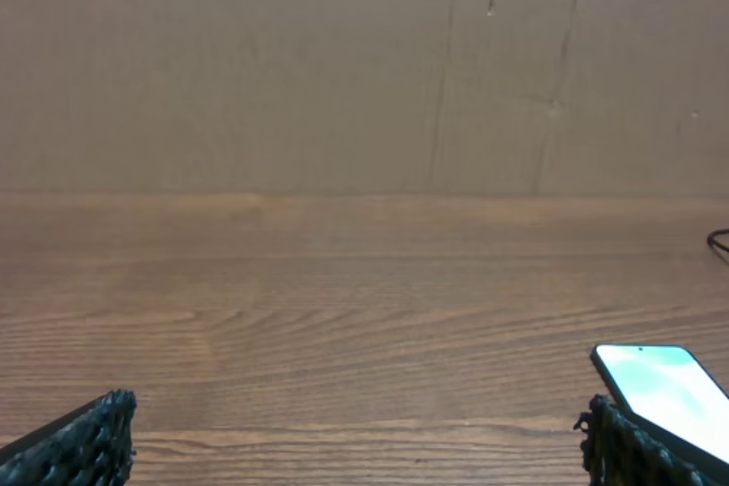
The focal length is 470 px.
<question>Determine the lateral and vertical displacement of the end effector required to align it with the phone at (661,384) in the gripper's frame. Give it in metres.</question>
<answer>0.208 m right, 0.154 m down</answer>
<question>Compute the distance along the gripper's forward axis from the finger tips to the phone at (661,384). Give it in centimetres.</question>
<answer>18.6 cm</answer>
